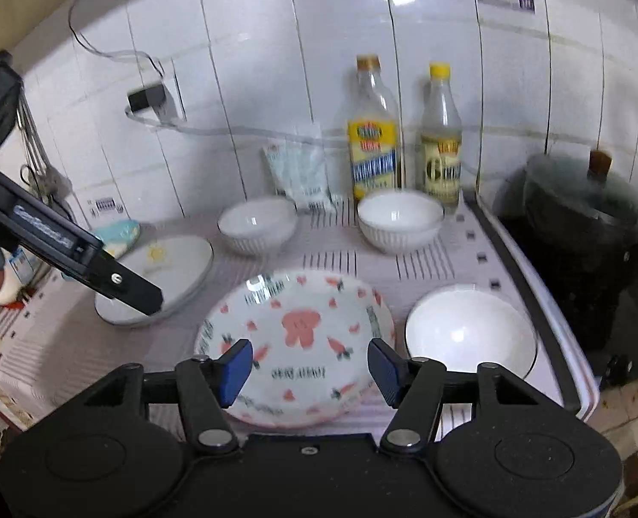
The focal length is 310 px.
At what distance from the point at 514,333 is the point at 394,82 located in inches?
16.86

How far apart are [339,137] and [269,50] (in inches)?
7.86

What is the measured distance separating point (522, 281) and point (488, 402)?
0.377 meters

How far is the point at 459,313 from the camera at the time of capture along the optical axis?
0.281 m

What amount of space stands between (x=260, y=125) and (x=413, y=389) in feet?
1.787

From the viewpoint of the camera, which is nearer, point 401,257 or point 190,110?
point 401,257

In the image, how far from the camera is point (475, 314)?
0.909 ft

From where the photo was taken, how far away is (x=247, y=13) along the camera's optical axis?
403 millimetres

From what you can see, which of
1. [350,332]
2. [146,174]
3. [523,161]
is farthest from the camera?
[146,174]

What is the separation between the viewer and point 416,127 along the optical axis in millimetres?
511

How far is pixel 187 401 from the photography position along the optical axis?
0.068 metres

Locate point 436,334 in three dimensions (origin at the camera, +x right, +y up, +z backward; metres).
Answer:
(0.110, -0.069, -0.277)

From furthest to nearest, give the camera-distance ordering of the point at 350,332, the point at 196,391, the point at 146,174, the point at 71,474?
the point at 146,174
the point at 350,332
the point at 196,391
the point at 71,474

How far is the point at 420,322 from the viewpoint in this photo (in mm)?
271

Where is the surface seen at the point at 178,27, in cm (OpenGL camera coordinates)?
(-24.1, 41.4, -40.9)

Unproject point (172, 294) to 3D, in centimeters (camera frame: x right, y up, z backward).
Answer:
(-21.5, -5.0, -43.0)

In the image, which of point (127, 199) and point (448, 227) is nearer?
point (448, 227)

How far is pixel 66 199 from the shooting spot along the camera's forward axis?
2.055 feet

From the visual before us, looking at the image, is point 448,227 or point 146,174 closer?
point 448,227

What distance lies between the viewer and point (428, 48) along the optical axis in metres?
0.422

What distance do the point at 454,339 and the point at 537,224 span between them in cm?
26.9

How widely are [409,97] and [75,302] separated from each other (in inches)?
27.29

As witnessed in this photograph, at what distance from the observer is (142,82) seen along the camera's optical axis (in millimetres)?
470
